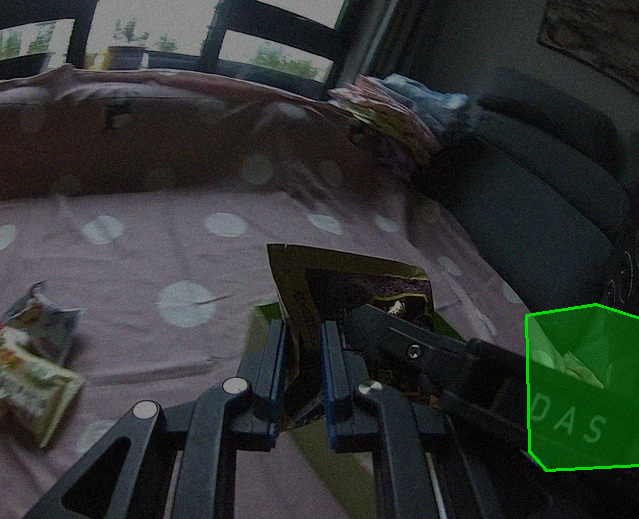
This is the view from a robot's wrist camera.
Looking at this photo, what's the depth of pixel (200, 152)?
55.2 cm
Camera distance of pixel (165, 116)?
49.0 cm
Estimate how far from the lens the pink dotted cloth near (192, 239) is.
41.1 cm
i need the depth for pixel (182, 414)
6.9 cm
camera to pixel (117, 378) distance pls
21.1 cm
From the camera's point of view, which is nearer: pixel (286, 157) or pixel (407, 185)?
Pixel (286, 157)
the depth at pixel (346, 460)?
16.9 cm
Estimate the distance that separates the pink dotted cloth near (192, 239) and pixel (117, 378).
24.4 cm
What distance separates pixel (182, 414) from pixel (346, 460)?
14.9 cm
